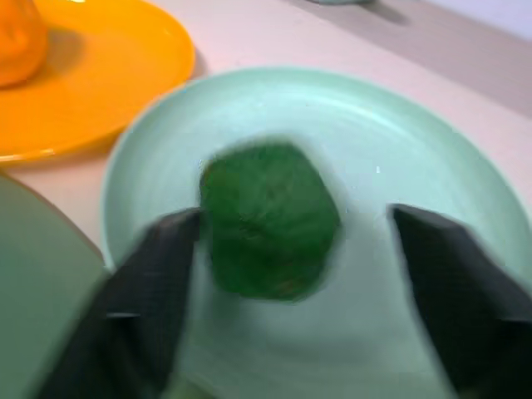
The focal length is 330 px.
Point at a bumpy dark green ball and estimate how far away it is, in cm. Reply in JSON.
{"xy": [269, 218], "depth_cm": 10.3}
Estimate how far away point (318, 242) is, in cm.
10.6
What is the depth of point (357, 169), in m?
0.196
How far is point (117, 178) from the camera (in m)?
0.140
